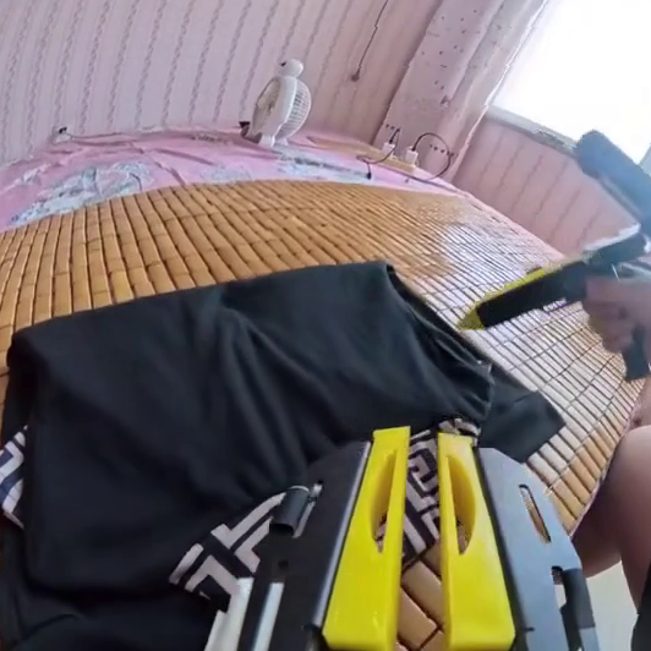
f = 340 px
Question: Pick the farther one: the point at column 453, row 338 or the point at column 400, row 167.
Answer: the point at column 400, row 167

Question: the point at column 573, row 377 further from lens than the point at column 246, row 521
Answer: yes

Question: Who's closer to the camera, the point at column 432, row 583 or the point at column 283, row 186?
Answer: the point at column 432, row 583

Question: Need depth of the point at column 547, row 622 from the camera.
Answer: roughly 38 mm

